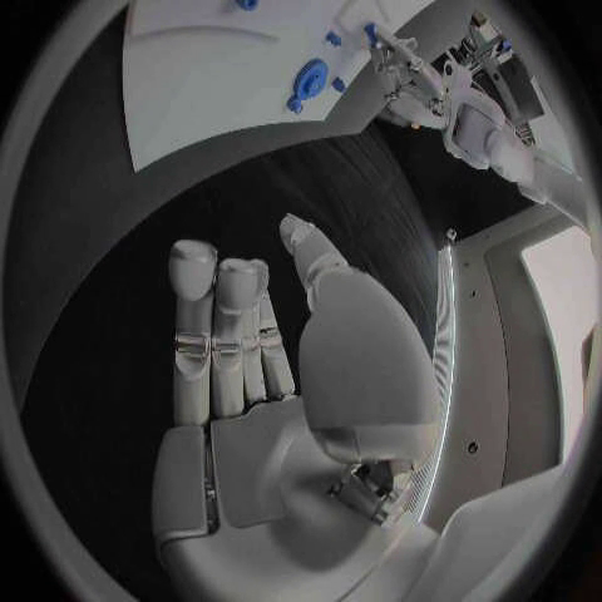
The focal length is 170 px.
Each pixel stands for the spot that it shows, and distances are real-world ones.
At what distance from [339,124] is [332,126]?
3.6cm

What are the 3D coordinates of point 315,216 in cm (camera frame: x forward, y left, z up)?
(86.5, -10.3, 36.8)

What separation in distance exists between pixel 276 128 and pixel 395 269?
1366 millimetres

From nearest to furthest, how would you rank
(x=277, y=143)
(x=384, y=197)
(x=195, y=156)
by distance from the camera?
(x=195, y=156) → (x=277, y=143) → (x=384, y=197)

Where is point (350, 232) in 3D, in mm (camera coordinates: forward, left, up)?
(1010, -344, 351)

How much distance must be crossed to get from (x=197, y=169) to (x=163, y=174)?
55 millimetres

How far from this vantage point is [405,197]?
1.82 m

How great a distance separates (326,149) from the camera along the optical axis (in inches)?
40.65

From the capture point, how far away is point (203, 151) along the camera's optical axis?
174 millimetres

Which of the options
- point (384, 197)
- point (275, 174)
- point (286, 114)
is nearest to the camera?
point (286, 114)

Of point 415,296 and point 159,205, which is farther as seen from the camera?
point 415,296

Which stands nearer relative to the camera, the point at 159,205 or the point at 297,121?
the point at 159,205

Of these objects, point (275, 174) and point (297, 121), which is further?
point (275, 174)

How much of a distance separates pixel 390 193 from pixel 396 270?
2.529 ft

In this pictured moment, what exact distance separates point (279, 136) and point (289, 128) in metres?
0.03

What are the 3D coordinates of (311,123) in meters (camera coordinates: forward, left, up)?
(0.305, -0.035, 0.326)

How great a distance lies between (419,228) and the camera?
192.6 centimetres

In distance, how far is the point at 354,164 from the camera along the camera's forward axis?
1.20 metres

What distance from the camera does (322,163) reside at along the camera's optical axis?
979 mm

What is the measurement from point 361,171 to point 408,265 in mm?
861

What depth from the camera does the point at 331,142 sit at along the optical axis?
1083mm

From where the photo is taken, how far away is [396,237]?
4.607ft

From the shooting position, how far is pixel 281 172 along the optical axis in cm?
78.7
